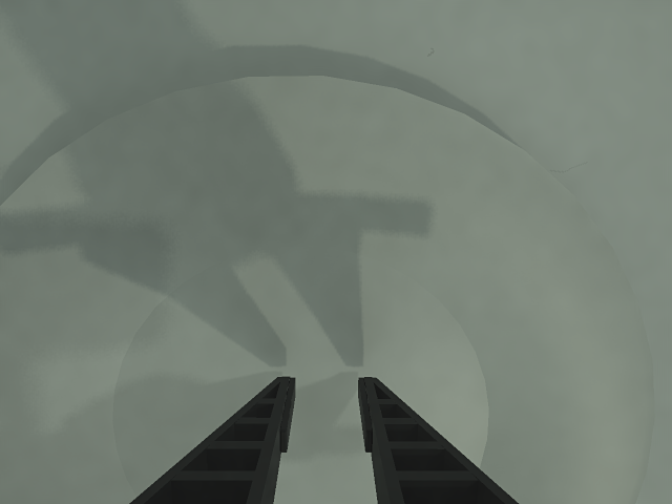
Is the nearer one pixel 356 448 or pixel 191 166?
pixel 191 166

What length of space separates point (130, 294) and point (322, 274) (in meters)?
0.07

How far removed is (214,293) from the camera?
0.14 meters

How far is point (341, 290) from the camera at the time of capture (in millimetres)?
141

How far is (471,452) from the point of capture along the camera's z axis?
0.15 metres

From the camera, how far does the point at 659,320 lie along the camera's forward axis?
0.15 m

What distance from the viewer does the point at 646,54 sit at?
132 millimetres

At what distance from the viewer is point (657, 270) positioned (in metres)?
0.15

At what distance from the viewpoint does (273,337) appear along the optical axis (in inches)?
5.68

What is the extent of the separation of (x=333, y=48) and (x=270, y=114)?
0.03 m

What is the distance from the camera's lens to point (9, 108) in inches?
5.17

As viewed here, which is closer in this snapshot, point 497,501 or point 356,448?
point 497,501

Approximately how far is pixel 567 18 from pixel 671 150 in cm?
5.9

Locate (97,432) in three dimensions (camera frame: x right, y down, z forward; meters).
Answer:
(-0.089, 0.067, 0.148)

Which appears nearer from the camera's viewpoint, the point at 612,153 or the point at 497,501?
the point at 497,501

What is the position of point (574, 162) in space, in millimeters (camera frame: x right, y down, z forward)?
(83, -31, 139)

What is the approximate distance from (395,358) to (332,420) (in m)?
0.03

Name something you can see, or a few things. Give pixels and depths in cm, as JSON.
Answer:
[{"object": "plate", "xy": [316, 288], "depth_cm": 14.1}]
